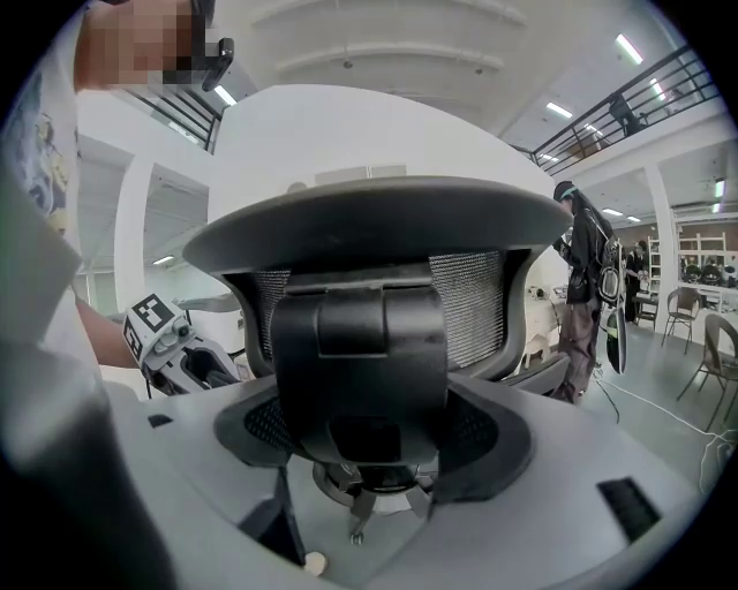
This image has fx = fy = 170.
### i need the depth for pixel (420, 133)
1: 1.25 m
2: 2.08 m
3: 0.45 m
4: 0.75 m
1

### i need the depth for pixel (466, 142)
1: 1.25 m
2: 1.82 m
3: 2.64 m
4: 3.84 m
1

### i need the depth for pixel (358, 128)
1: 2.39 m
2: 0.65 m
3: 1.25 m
3

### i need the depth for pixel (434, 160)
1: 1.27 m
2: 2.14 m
1

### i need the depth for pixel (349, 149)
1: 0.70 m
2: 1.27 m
2

